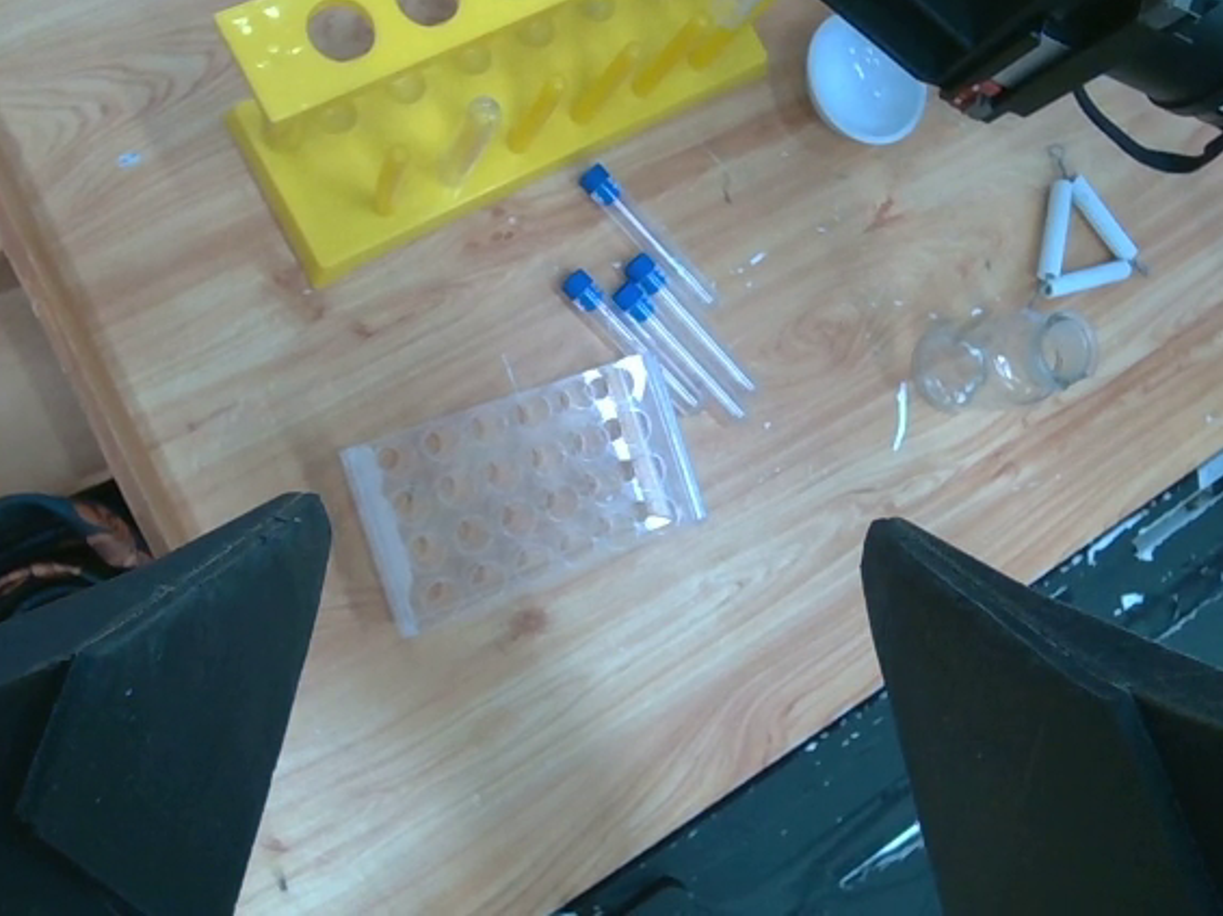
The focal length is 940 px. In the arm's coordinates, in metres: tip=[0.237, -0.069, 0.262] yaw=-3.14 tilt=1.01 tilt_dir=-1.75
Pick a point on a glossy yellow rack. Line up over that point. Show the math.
Glossy yellow rack: at (403, 124)
Going straight down, the gripper lands at: (431, 512)
Gap right in the image: about -0.019 m
Gap up in the image: about 0.159 m
Image right, in the arm's axes = (cos(yaw), sin(yaw)) = (cos(-3.14), sin(-3.14)) = (-1.000, -0.002)
Image up, in the arm's axes = (-sin(yaw), cos(yaw)) = (0.002, -1.000)
Move = gap right * image right + gap up * image up = -0.019 * (-1.000, -0.002) + 0.159 * (0.002, -1.000) = (0.019, -0.159) m
Goal = tip + move = (0.237, -0.069) + (0.019, -0.159) = (0.256, -0.228) m
Length of the move = sqrt(0.019^2 + (-0.159)^2) = 0.160 m
Lined up before moving (within 0.02 m)? 0.160 >= 0.02, so no
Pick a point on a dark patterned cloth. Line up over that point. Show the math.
Dark patterned cloth: at (33, 546)
Going straight down, the gripper lands at: (431, 512)
Gap right in the image: about -0.127 m
Gap up in the image: about -0.013 m
Image right, in the arm's axes = (cos(yaw), sin(yaw)) = (cos(-3.14), sin(-3.14)) = (-1.000, -0.002)
Image up, in the arm's axes = (-sin(yaw), cos(yaw)) = (0.002, -1.000)
Move = gap right * image right + gap up * image up = -0.127 * (-1.000, -0.002) + (-0.013) * (0.002, -1.000) = (0.127, 0.013) m
Goal = tip + move = (0.237, -0.069) + (0.127, 0.013) = (0.364, -0.056) m
Length of the move = sqrt(0.127^2 + 0.013^2) = 0.128 m
Lined up before moving (within 0.02 m)? 0.128 >= 0.02, so no
